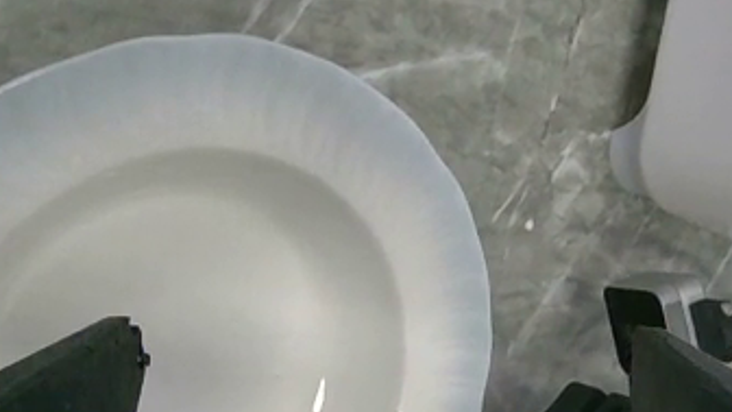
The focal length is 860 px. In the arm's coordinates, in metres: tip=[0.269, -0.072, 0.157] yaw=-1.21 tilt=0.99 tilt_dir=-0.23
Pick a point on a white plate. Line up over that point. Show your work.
White plate: at (218, 190)
Going straight down, the gripper lands at: (86, 253)
Error right in the picture ≈ 0.041 m
Error up in the picture ≈ 0.019 m
Picture right, in the arm's axes = (cos(yaw), sin(yaw)) = (cos(-1.21), sin(-1.21)) = (0.353, -0.936)
Picture up, in the arm's axes = (-sin(yaw), cos(yaw)) = (0.936, 0.353)
Move = error right * picture right + error up * picture up = 0.041 * (0.353, -0.936) + 0.019 * (0.936, 0.353) = (0.032, -0.032) m
New position = tip + move = (0.269, -0.072) + (0.032, -0.032) = (0.301, -0.104) m
Length of the move = sqrt(0.032^2 + (-0.032)^2) = 0.045 m
Lined up already (within 0.02 m)? 0.045 >= 0.02, so no
